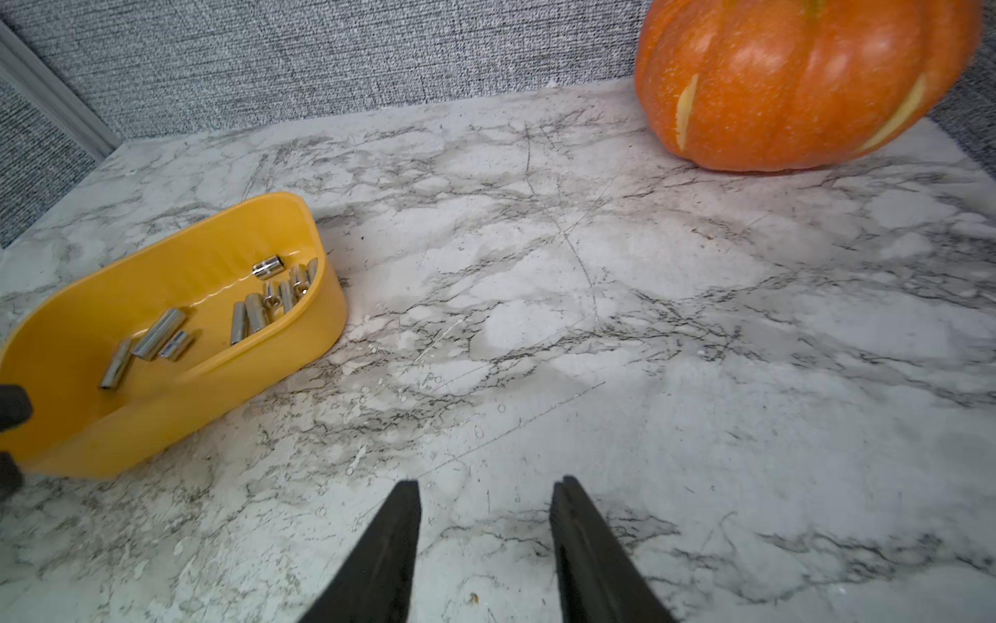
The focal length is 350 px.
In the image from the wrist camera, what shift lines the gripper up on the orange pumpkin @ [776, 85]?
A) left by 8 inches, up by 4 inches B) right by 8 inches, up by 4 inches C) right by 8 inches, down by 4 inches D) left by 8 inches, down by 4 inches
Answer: B) right by 8 inches, up by 4 inches
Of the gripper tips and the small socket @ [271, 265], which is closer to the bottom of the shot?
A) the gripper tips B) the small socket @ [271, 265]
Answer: A) the gripper tips
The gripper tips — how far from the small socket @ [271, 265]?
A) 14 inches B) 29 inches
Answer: A) 14 inches
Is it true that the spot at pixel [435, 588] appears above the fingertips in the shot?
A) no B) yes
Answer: A) no
